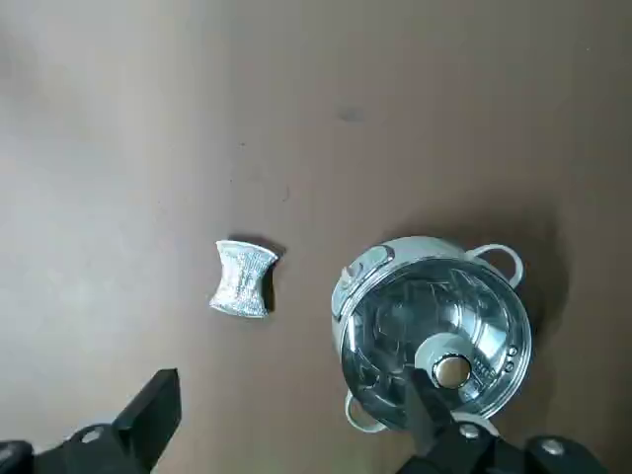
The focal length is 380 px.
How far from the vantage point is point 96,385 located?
0.631 meters

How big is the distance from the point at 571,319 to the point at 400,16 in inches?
21.09

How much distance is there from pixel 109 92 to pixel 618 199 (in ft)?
2.545

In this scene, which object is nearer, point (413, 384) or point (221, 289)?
point (413, 384)

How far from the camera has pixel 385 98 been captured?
0.551m

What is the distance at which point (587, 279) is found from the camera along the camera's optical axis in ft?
1.964

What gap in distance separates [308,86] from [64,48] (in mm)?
351

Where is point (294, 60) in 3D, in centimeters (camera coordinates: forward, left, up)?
(54.2, 3.2, 25.4)

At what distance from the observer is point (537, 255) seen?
592 mm

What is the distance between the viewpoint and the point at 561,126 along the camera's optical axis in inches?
21.97

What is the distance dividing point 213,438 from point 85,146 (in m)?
0.515

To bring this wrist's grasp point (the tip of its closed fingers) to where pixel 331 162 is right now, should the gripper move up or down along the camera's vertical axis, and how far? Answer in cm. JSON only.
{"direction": "up", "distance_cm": 16.8}

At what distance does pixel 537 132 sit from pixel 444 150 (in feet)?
0.455

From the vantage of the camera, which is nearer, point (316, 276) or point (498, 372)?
point (498, 372)

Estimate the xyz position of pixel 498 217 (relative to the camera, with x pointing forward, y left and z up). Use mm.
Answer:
(581, -276, 32)

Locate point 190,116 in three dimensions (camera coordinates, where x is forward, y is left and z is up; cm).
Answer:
(55.5, 18.5, 17.9)

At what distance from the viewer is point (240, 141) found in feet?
1.844

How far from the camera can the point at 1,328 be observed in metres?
0.613

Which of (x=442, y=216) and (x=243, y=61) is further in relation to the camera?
(x=442, y=216)

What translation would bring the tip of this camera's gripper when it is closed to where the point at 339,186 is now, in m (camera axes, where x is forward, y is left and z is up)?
(0.418, -0.041, 0.133)

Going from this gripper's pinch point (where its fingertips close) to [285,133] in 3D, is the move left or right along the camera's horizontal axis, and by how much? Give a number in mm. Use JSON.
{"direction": "left", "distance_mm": 37}

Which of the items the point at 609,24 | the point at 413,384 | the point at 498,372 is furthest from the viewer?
the point at 609,24

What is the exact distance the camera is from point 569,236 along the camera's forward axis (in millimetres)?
587

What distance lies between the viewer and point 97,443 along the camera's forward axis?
92 mm

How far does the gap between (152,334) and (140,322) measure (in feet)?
0.088

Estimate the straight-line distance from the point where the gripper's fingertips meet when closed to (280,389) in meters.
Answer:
0.518

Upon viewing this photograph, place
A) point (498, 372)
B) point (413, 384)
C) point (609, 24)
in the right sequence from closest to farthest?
1. point (413, 384)
2. point (498, 372)
3. point (609, 24)
